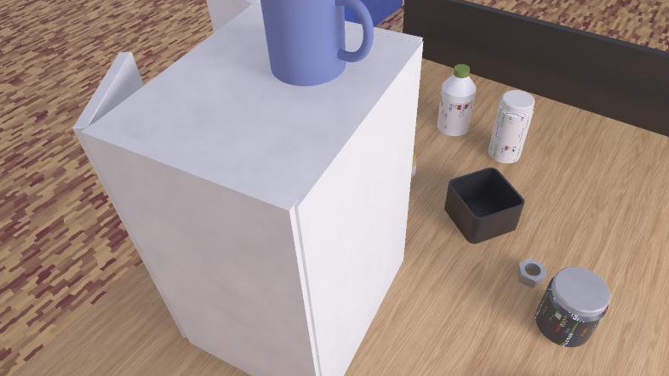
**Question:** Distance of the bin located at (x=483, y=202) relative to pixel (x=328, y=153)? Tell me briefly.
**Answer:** Around 57.0cm.

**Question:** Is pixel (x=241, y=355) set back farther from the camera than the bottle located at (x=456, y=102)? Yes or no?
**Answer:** No

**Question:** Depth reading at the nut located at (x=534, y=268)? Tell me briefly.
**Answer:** 81.1cm or so.

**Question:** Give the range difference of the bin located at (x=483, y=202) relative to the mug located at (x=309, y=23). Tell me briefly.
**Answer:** It's 47.0cm farther away.

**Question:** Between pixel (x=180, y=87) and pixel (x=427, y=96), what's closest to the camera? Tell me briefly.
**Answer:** Should be pixel (x=180, y=87).

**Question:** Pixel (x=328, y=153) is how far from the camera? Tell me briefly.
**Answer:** 42.9cm.

